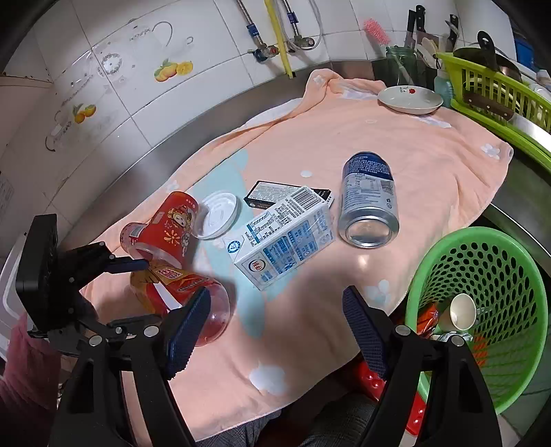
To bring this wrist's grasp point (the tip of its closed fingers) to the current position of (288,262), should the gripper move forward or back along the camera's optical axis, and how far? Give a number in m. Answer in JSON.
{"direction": "forward", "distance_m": 0.102}

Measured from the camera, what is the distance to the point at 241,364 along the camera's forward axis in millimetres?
190

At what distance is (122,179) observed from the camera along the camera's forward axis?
425mm

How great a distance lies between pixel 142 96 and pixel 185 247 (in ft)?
1.350

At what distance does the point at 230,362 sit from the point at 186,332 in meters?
0.151

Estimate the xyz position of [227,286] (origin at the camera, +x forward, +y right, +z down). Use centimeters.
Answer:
(26.1, -6.0, 6.7)

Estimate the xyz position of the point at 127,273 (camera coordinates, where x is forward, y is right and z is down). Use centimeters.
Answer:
(34.8, -29.8, 8.0)

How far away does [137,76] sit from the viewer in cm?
32.0

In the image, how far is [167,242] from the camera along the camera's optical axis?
253 millimetres

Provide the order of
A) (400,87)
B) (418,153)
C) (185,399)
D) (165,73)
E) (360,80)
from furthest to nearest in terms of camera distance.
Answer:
1. (360,80)
2. (400,87)
3. (165,73)
4. (418,153)
5. (185,399)

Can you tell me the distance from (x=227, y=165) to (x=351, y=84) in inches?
18.45

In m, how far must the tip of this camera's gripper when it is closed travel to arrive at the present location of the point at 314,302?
0.097

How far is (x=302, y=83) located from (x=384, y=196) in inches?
22.01

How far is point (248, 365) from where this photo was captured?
188 millimetres

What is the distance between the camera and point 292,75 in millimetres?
512

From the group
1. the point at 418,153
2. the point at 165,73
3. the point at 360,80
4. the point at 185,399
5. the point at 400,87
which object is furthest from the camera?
the point at 360,80

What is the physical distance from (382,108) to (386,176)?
358mm

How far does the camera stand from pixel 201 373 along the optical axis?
0.193 m

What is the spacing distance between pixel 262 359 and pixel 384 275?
0.154 metres

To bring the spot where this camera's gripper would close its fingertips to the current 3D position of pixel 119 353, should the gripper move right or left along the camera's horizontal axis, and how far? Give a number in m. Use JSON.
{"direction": "left", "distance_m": 0.063}

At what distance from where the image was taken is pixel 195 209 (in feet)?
1.059

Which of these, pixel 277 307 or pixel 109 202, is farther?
pixel 109 202

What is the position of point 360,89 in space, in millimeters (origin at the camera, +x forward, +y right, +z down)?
(503, 265, -444)

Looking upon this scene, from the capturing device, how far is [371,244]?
21.3 centimetres

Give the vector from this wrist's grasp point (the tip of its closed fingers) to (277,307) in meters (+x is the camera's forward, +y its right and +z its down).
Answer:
(0.092, 0.002, 0.044)

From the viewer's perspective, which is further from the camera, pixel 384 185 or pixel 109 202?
pixel 109 202
